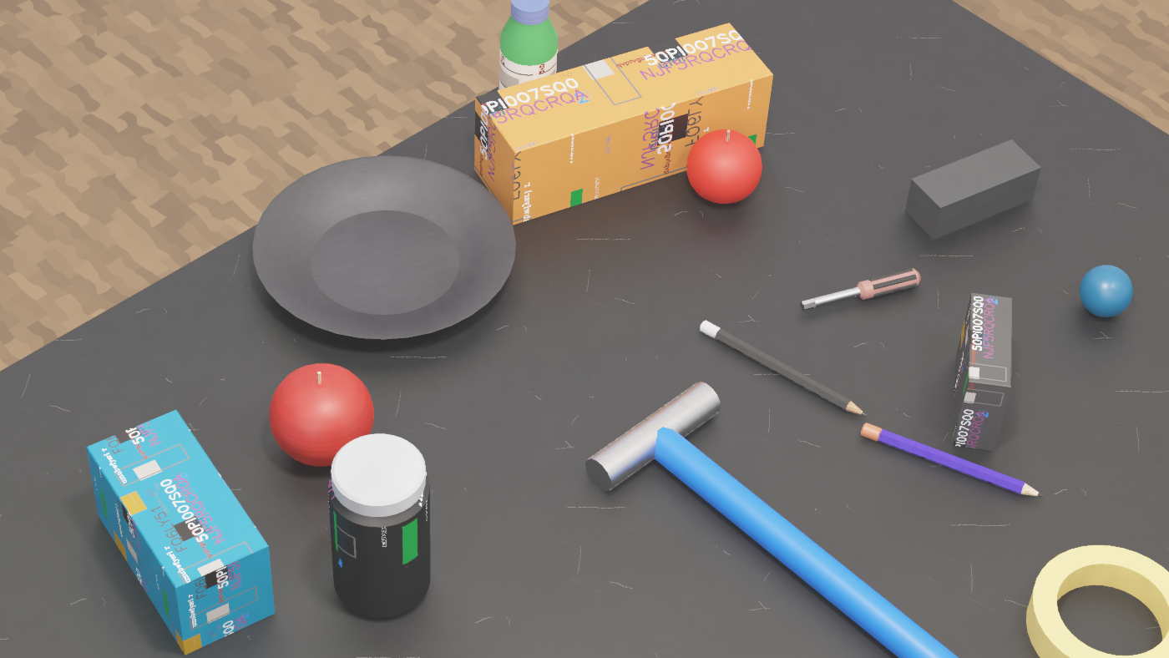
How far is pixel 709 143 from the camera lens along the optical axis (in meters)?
1.757

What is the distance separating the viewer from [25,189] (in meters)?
2.944

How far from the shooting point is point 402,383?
163.9 cm

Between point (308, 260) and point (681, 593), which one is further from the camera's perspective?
point (308, 260)

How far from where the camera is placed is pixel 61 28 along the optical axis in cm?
317.5

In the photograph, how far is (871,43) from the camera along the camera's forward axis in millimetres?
1936

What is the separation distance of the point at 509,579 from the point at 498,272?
0.276 metres

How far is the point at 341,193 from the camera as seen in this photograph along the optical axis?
175.8 centimetres

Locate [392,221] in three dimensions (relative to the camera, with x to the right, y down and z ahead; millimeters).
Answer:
(-150, -84, 1750)

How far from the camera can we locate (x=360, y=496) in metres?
1.408

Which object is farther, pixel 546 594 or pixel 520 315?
pixel 520 315

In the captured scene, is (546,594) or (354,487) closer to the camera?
(354,487)

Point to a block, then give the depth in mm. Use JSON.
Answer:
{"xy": [972, 189], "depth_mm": 1761}

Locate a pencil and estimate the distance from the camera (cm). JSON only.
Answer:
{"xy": [948, 460], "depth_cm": 160.0}

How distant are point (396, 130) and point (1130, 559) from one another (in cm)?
171.1

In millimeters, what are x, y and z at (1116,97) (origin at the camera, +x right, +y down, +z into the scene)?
(755, -329, 3176)

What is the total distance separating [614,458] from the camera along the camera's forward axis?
5.133 feet

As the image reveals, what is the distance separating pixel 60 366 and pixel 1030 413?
0.712m

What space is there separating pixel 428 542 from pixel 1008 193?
593 millimetres
